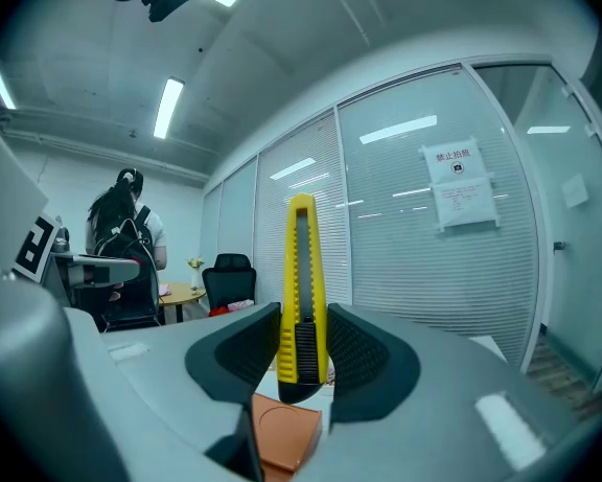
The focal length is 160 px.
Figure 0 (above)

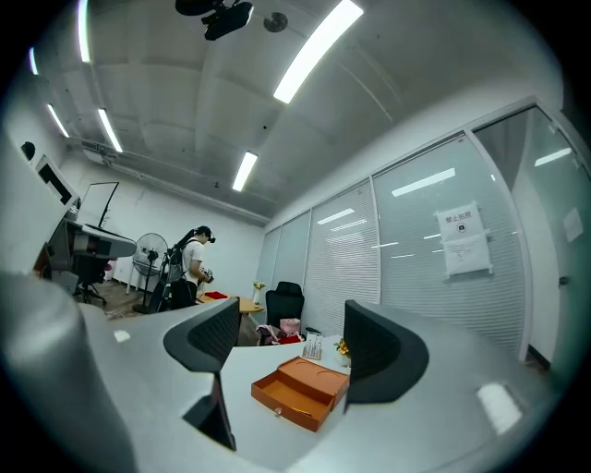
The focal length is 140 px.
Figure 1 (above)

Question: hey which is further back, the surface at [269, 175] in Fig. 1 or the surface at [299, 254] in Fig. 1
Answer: surface at [269, 175] in Fig. 1

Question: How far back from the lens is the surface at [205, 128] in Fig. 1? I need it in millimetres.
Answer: 2206

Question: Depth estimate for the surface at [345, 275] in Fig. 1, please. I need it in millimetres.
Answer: 1335

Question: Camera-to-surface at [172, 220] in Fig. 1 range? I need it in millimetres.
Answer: 2874

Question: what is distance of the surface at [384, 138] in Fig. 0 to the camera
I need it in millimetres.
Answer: 810

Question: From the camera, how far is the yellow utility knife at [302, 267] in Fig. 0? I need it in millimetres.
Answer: 111

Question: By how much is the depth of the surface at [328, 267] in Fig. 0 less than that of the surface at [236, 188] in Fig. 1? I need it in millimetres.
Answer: 1711

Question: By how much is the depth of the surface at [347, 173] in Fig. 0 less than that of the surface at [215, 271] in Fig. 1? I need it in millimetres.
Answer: 2141

